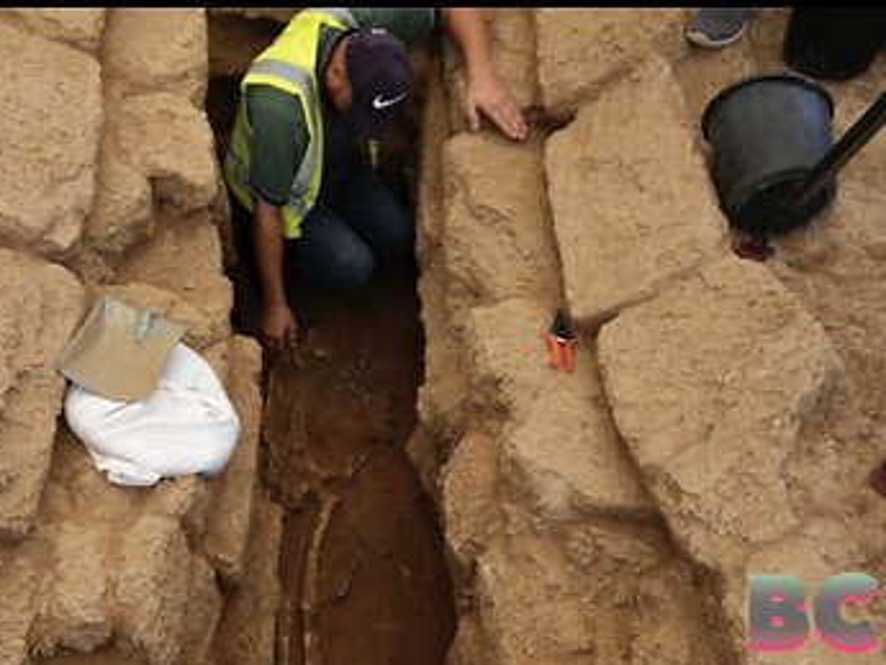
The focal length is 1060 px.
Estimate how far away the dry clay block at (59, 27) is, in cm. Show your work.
Opposite edges: (11, 9), (106, 9)
Real size ≈ 29.9 cm
Size in the image = 106 − 11 = 95 px
Distance from the camera = focal length × real size ÷ size in the image = 1060 × 29.9 ÷ 95 = 333.6 cm
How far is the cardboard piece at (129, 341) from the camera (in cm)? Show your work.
Opposite edges: (141, 307), (96, 396)
Real size ≈ 25.6 cm
Size in the image = √((141 − 96)² + (396 − 307)²) = 100 px
Distance from the camera = focal length × real size ÷ size in the image = 1060 × 25.6 ÷ 100 = 271.4 cm
